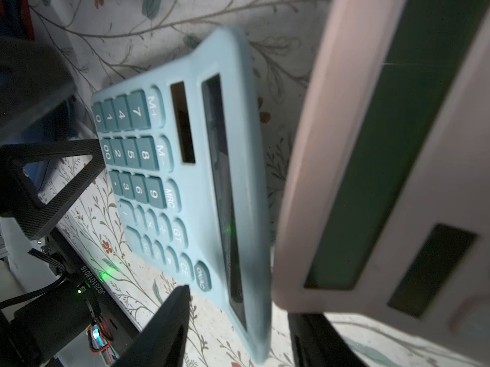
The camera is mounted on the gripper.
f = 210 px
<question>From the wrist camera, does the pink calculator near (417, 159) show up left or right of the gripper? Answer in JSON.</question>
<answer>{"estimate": "right"}</answer>
